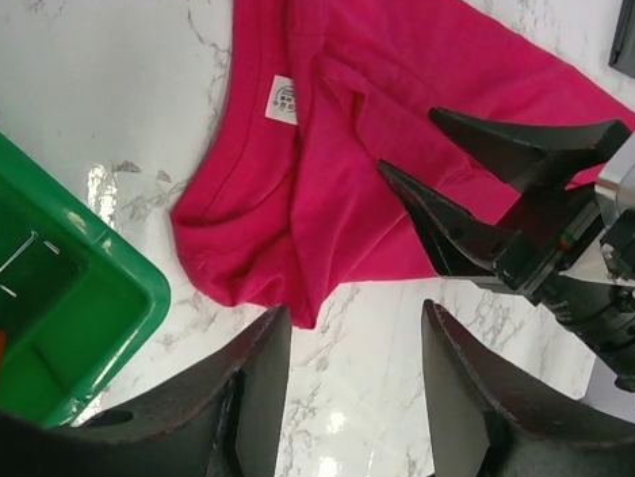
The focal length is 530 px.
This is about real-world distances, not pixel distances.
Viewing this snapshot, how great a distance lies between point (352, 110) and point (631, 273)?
0.680 feet

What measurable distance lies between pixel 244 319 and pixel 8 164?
18.9cm

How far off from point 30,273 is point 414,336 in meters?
0.324

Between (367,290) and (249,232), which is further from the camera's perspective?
(367,290)

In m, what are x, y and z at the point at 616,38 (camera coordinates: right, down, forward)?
(0.340, -0.228, 0.578)

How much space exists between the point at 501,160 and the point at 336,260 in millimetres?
130

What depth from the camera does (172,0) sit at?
27.5cm

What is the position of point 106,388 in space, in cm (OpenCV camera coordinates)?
(-11.9, 8.5, 30.7)

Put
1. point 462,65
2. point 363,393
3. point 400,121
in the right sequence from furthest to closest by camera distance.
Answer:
point 363,393
point 462,65
point 400,121

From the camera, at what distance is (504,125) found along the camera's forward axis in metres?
0.293

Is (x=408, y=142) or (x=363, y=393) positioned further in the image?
(x=363, y=393)

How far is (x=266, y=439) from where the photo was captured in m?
0.112

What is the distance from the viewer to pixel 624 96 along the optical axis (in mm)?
634

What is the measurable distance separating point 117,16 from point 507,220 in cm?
23.6

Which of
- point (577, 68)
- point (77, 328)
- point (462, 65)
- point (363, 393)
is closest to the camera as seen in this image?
point (77, 328)

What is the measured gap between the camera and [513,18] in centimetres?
45.5

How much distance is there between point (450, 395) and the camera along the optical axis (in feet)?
0.336

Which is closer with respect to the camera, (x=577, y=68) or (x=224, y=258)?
(x=224, y=258)

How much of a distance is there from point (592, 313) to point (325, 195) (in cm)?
17.7

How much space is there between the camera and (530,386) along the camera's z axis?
86 mm

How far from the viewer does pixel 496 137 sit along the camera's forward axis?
292 mm

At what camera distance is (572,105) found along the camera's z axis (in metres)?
0.537

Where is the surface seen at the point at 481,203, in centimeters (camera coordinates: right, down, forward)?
(15.0, -3.2, 47.6)
